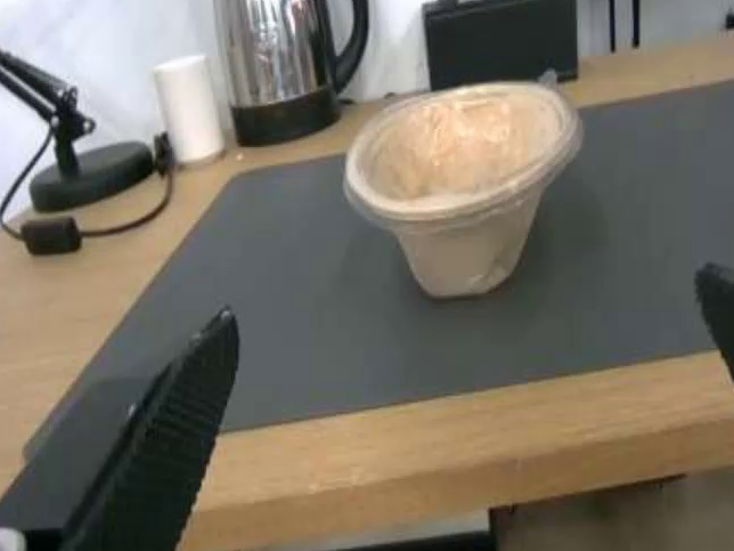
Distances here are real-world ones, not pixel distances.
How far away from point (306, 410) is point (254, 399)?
3.4 cm

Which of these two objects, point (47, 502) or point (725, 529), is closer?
point (47, 502)

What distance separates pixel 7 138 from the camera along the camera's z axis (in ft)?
3.218

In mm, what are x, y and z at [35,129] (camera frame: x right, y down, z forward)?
(-546, -183, 967)

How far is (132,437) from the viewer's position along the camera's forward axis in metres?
0.089

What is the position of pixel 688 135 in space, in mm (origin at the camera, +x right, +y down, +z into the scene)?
(308, -100, 498)

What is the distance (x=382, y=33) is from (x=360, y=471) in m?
0.705

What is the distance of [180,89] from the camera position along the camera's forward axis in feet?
2.399

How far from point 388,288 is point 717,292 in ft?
0.914

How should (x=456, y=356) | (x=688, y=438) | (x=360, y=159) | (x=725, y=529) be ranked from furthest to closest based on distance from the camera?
(x=725, y=529) > (x=360, y=159) > (x=456, y=356) > (x=688, y=438)

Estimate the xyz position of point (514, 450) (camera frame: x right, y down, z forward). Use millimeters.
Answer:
(65, 57, 237)

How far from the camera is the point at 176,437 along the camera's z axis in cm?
9.8

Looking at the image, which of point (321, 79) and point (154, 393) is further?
point (321, 79)

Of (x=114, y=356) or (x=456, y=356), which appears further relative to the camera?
(x=114, y=356)

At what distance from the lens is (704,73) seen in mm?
652

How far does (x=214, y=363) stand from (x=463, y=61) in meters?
0.703

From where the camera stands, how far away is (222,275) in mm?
459

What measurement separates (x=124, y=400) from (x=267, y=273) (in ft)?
1.149

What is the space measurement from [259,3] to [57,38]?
0.408m

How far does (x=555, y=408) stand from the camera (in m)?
0.251

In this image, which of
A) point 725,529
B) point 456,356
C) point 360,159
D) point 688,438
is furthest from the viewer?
point 725,529

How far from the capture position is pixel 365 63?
88.2 centimetres

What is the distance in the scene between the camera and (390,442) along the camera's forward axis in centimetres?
26.2
